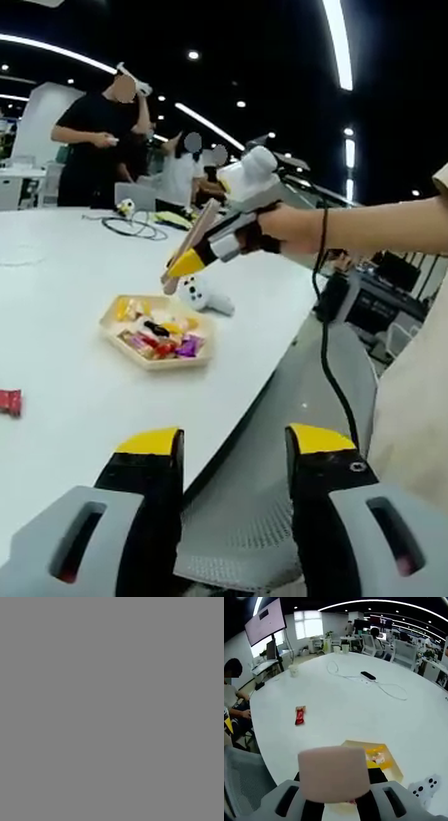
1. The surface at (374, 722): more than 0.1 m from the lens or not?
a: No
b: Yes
b
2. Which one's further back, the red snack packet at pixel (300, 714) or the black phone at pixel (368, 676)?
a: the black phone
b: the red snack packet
a
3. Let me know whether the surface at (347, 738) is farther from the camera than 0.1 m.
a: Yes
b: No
a
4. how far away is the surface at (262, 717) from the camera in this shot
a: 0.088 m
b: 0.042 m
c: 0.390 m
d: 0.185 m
c
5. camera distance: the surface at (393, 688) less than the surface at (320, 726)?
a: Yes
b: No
b
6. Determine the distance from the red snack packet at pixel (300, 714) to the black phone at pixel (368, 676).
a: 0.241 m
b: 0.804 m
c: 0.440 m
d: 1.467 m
c
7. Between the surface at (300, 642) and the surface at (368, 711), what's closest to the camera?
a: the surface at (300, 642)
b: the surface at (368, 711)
b
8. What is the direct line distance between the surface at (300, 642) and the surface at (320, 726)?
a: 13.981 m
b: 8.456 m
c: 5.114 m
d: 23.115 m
c
